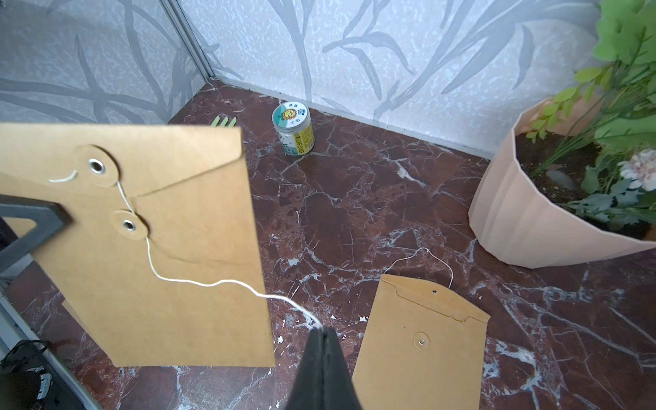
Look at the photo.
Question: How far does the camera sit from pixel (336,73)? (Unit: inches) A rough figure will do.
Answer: 22 in.

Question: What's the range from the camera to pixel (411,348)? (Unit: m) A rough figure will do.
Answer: 0.36 m from the camera.

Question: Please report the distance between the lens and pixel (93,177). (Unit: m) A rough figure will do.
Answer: Around 0.14 m.

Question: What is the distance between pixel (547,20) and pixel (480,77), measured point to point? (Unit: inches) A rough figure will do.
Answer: About 4 in, straight-line.

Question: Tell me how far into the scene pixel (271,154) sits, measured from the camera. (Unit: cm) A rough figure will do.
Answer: Maybe 58 cm.

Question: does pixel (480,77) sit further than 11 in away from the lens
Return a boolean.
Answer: True

